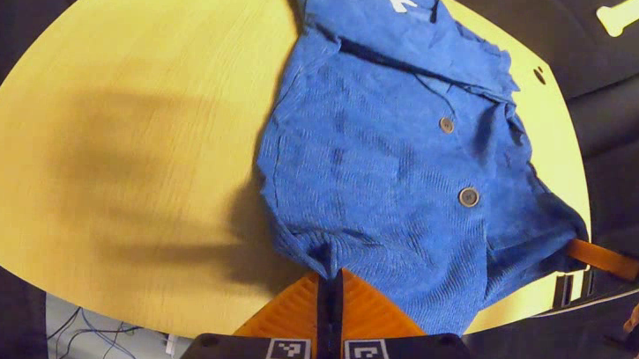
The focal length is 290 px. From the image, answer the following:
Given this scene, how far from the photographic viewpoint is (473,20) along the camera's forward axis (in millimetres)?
491

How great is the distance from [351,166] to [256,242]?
117mm

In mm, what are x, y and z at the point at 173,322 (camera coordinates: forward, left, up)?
(183, 123, -135)

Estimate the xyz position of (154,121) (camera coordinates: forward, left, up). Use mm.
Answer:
(236, 161, 63)

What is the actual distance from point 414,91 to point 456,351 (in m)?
0.34

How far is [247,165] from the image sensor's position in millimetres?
247

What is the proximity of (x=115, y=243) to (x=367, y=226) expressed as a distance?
0.23m

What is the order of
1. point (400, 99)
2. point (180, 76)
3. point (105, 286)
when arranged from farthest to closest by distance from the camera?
point (400, 99) → point (180, 76) → point (105, 286)

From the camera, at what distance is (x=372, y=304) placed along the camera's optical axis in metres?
0.11

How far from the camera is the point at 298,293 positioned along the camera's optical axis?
12.0cm

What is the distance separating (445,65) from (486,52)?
6.31 inches

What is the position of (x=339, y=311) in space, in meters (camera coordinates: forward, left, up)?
(0.103, -0.008, -0.061)

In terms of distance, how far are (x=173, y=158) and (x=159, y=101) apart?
0.08 metres

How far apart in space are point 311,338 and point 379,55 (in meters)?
0.34

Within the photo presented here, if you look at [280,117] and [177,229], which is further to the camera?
[280,117]

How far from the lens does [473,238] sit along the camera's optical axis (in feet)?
0.84

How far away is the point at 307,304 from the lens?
110 millimetres

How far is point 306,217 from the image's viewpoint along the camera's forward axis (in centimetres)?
23.0

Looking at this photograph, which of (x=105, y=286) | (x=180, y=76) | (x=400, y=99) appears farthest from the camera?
(x=400, y=99)

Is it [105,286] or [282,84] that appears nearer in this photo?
[105,286]

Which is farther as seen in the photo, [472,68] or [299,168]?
[472,68]

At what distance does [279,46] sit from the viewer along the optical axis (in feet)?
1.01

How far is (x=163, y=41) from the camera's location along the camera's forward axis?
10.54 inches
